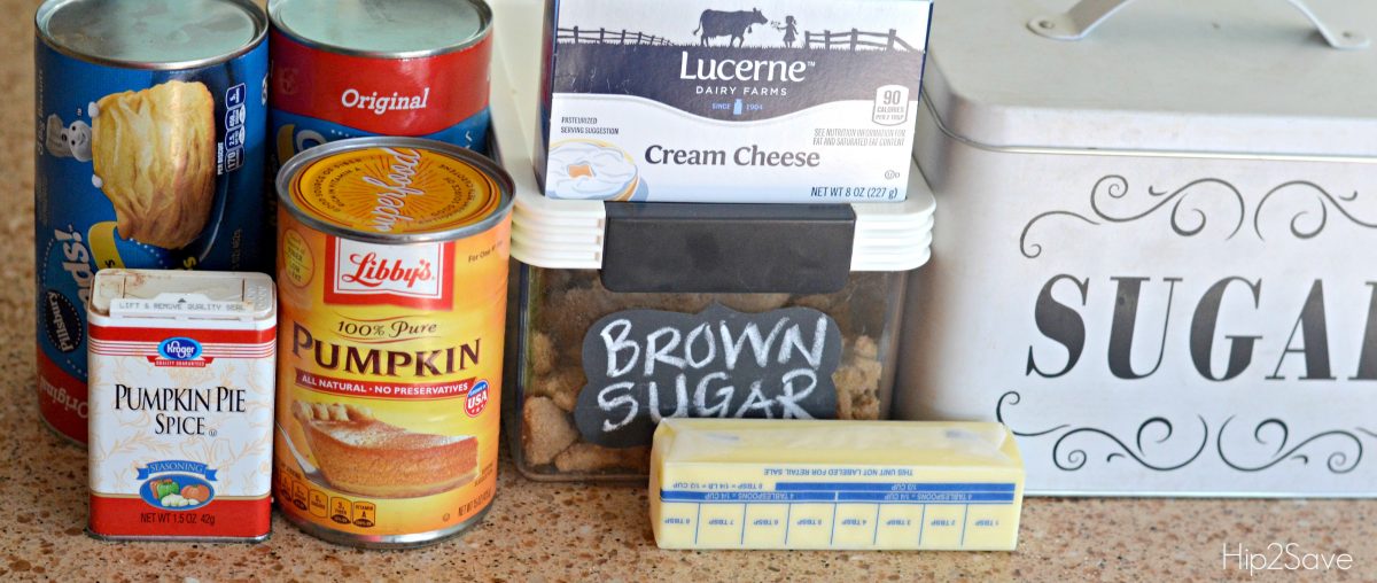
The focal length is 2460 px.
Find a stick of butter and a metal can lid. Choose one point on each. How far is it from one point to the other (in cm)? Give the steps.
Stick of butter: at (834, 486), depth ≈ 80.0 cm
Metal can lid: at (395, 191), depth ≈ 77.0 cm
Offset across the image ≈ 16.9 cm
Depth offset = 80.0 − 77.0 = 3.0 cm
Total distance = √(offset across the image² + depth offset²) = √(16.9² + 3.0²) = 17.2 cm
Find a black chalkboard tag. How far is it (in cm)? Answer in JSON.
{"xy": [703, 368], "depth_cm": 82.3}
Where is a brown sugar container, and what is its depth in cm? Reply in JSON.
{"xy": [697, 321], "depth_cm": 81.3}
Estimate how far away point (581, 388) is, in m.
0.82
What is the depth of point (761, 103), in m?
0.79
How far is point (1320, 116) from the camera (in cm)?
80.4
